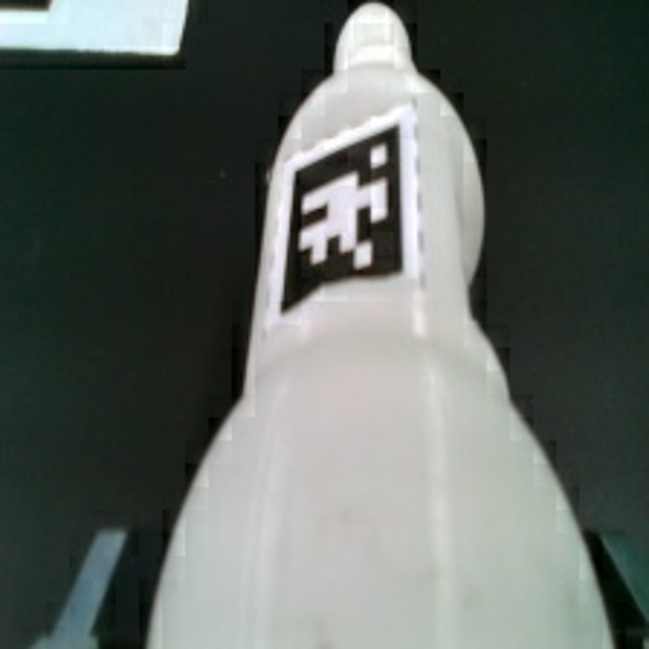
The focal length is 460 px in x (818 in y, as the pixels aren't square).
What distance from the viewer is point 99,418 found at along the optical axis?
4.45 inches

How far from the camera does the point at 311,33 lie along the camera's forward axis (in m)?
0.153

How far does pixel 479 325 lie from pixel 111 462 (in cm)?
9.2

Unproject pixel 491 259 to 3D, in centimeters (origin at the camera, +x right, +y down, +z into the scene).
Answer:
(4.3, -0.9, 12.2)

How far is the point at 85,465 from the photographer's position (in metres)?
0.109

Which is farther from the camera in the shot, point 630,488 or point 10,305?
point 10,305

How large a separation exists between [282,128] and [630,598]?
4.28 inches

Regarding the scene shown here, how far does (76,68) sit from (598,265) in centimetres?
16.3

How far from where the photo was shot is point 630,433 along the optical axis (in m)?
0.106

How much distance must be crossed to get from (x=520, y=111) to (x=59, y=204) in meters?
0.138

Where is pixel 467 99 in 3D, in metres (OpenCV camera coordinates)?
(0.043, -0.038, 0.141)

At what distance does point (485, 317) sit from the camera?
0.117 metres

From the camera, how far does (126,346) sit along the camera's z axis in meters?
0.119

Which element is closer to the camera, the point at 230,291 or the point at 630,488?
the point at 630,488

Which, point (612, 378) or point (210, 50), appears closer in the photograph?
point (612, 378)

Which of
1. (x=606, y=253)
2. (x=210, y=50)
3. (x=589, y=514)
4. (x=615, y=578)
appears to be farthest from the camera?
(x=210, y=50)

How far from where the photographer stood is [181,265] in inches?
4.97

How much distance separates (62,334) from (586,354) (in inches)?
5.26

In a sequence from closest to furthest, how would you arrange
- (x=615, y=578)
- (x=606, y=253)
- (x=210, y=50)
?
1. (x=615, y=578)
2. (x=606, y=253)
3. (x=210, y=50)

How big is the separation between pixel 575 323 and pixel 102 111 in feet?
0.467

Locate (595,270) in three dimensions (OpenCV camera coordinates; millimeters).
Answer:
(70, -7, 120)

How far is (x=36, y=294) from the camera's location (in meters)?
0.125

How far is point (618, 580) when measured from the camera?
0.228ft
